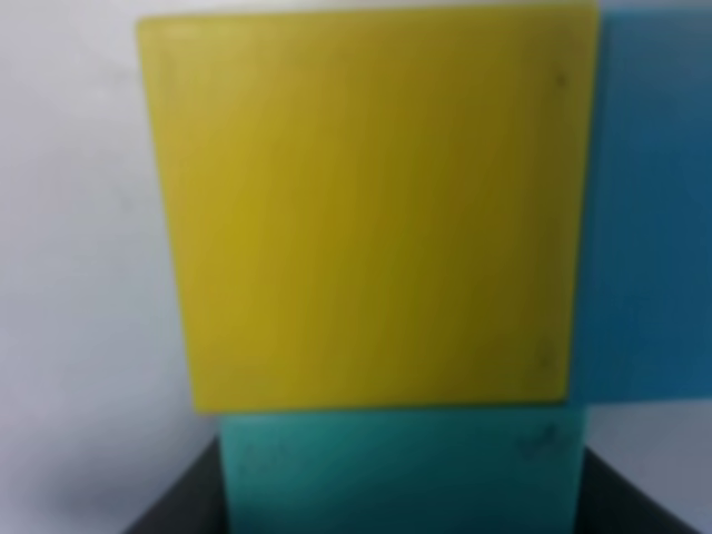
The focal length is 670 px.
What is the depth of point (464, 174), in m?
0.08
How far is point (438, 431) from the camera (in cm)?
8.8
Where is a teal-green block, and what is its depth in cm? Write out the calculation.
Pixel: (401, 468)
Edge pixels: (223, 469), (581, 469)
Size in pixels = 581 − 223 = 358 px
True size ≈ 4.8 cm
Depth = focal length × true size ÷ size in pixels = 670 × 4.8 ÷ 358 = 9.0 cm
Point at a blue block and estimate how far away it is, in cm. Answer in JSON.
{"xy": [651, 213], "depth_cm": 8.0}
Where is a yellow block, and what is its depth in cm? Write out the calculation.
Pixel: (367, 213)
Edge pixels: (168, 214), (580, 202)
Size in pixels = √((580 − 168)² + (214 − 202)²) = 412 px
True size ≈ 4.8 cm
Depth = focal length × true size ÷ size in pixels = 670 × 4.8 ÷ 412 = 7.8 cm
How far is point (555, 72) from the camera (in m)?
0.07
